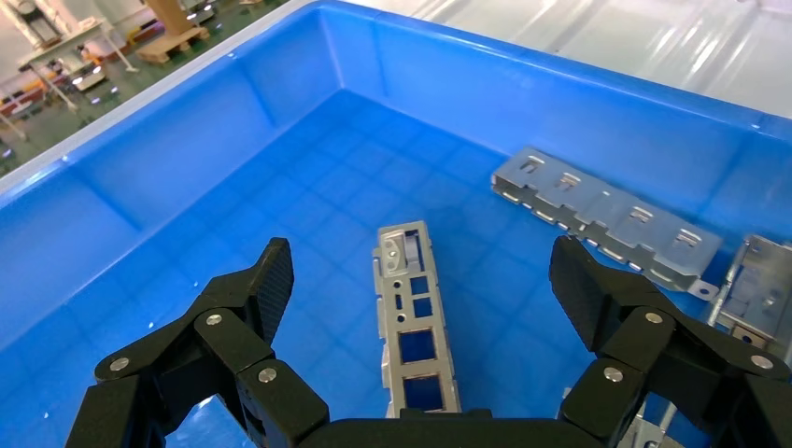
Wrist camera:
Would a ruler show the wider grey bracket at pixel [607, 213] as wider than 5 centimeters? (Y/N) N
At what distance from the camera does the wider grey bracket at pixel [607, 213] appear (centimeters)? about 21 centimeters
